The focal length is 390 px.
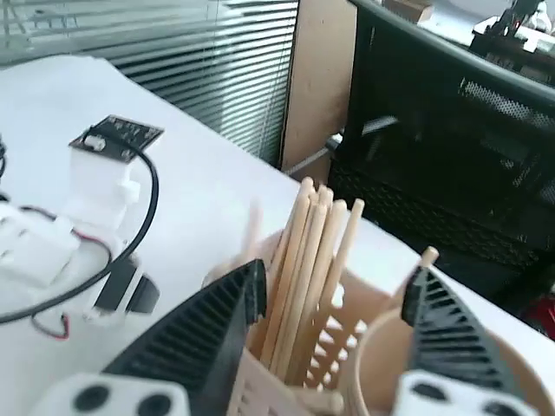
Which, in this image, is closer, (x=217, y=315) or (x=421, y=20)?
(x=217, y=315)

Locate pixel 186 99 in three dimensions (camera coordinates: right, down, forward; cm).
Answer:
(-24.4, -26.9, 96.5)

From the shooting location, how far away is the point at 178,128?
55.1cm

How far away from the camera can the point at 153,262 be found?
37.4 cm

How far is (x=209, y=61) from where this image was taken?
96.4cm

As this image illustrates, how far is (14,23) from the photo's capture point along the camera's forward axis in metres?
0.598

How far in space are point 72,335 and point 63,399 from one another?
0.898 feet

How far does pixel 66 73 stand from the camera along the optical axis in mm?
593

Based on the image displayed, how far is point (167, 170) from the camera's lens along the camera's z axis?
0.479m

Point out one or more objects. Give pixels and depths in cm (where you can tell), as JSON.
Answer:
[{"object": "black mesh chair", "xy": [467, 130]}, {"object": "plain wooden panel", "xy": [318, 78], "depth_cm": 122.3}]

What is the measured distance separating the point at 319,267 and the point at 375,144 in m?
0.532

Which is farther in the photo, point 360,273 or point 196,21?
point 196,21

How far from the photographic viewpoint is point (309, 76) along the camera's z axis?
46.32 inches

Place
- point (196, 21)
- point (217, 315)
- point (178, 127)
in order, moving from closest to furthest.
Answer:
point (217, 315), point (178, 127), point (196, 21)

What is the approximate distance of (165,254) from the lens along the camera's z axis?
38.5 centimetres

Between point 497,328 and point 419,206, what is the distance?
0.313m

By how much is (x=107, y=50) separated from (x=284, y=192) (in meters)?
0.502

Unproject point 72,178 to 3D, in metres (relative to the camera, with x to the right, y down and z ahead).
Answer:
(-0.121, -0.017, 0.222)
